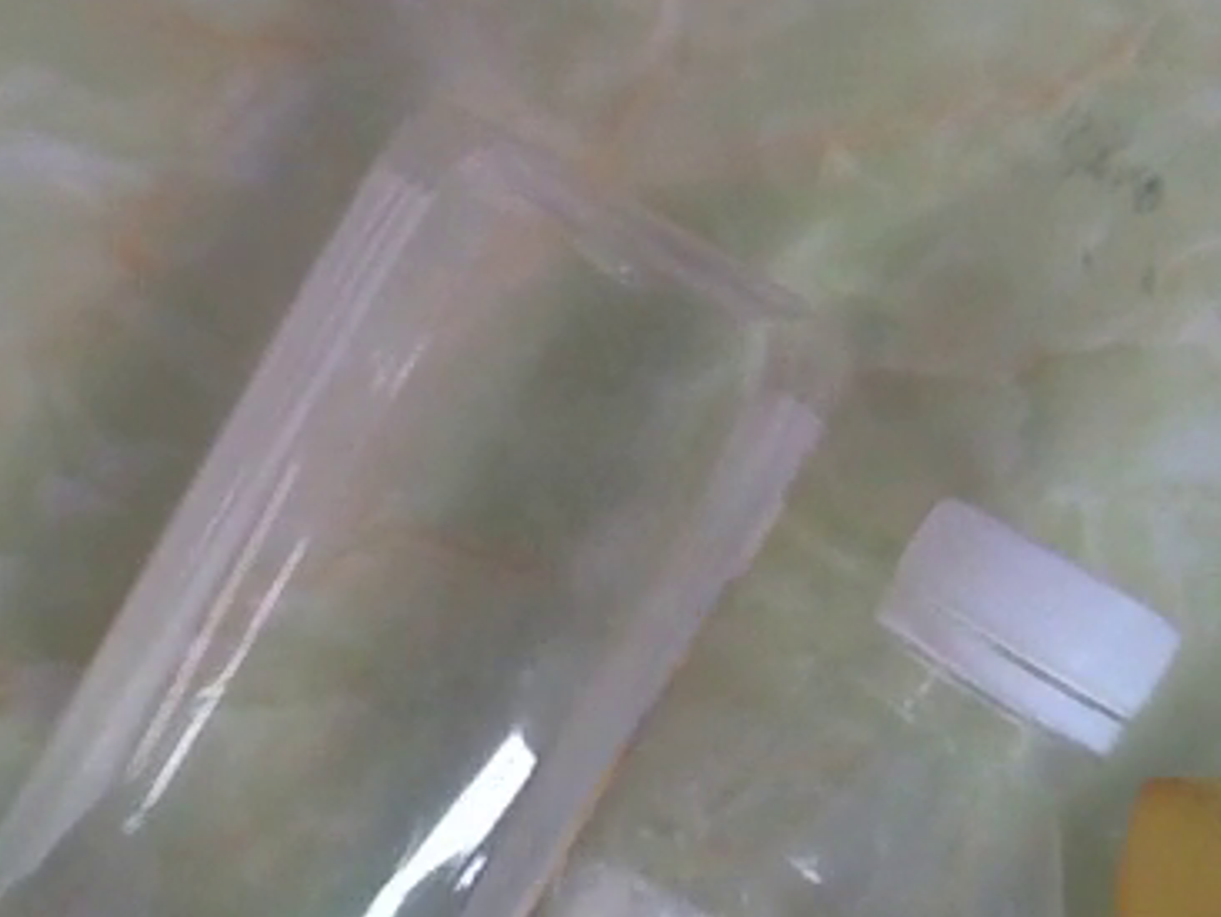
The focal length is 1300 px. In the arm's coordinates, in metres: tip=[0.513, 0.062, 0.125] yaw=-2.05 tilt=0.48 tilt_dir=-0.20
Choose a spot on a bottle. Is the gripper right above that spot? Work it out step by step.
Bottle: pixel (525, 418)
Spot straight below the gripper: (563, 606)
Offset right in the image ≈ -0.005 m
Offset up in the image ≈ 0.029 m
Image right, in the arm's axes = (cos(yaw), sin(yaw)) = (cos(-2.05), sin(-2.05)) = (-0.461, -0.887)
Image up, in the arm's axes = (-sin(yaw), cos(yaw)) = (0.887, -0.461)
Move = offset right × image right + offset up × image up = -0.005 × (-0.461, -0.887) + 0.029 × (0.887, -0.461) = (0.028, -0.009) m
Target = tip + move = (0.513, 0.062) + (0.028, -0.009) = (0.541, 0.053) m
Distance to move = √(0.028² + (-0.009)²) = 0.029 m
Lined up (within 0.02 m)? 0.029 ≥ 0.02, so no
